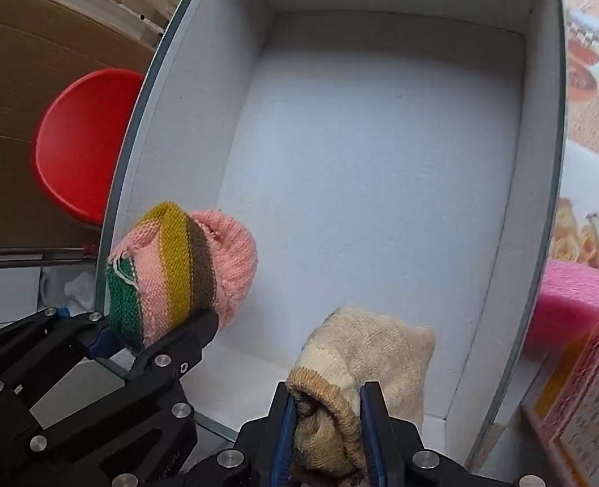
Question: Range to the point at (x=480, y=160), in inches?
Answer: Approximately 7.5 inches.

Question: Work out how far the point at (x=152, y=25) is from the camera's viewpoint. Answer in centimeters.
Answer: Roughly 105.9 centimeters.

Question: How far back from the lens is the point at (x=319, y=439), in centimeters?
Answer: The point at (x=319, y=439) sits about 10.1 centimeters away.

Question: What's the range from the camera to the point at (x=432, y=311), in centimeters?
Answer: Approximately 19.7 centimeters.

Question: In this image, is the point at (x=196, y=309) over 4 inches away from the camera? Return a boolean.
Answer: true

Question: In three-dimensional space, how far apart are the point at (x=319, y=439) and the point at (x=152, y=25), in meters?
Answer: 1.439 meters or so.

